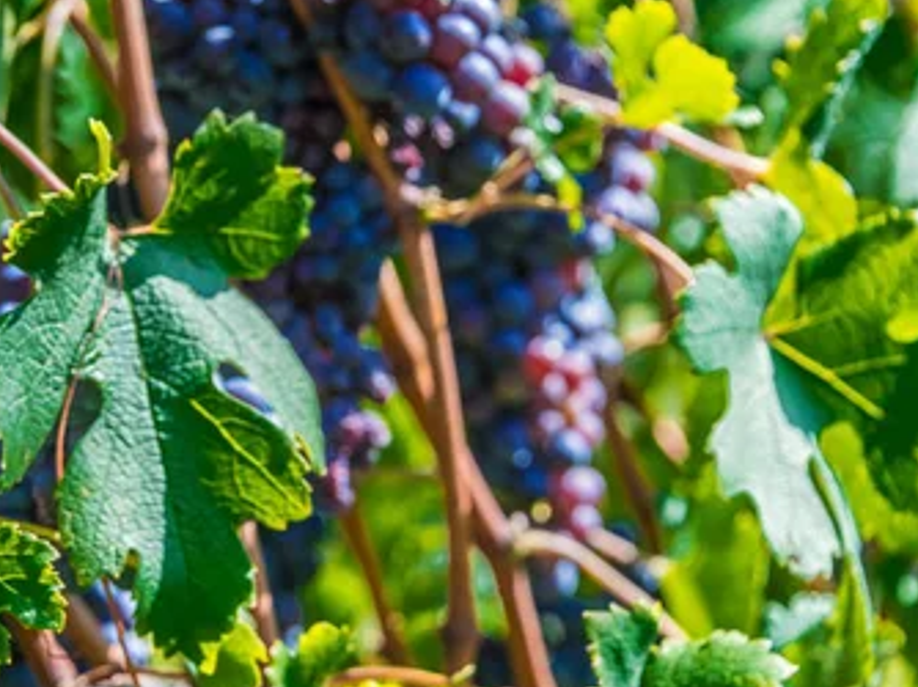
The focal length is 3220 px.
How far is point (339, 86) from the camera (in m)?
0.94
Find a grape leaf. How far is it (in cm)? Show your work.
Location: (160, 380)
Endpoints: (160, 638), (210, 122)
Apparent span = sqrt((210 - 160)^2 + (638 - 122)^2) = 518 px
True span: about 12.5 cm
Distance = focal length * true span / apparent span = 3220 * 12.5 / 518 = 77.7 cm
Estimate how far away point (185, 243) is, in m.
0.81
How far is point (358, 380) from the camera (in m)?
0.97
